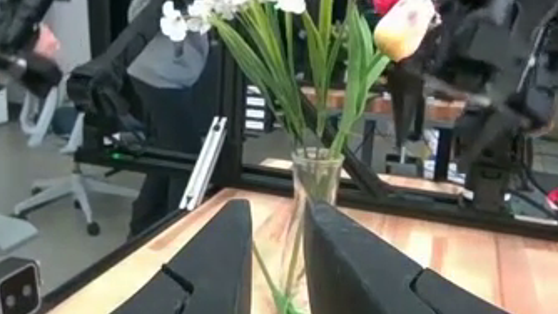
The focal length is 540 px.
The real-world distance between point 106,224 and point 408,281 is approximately 277.0 centimetres.
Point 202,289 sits 6.9 centimetres from the camera.
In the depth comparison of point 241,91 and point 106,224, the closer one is point 241,91.
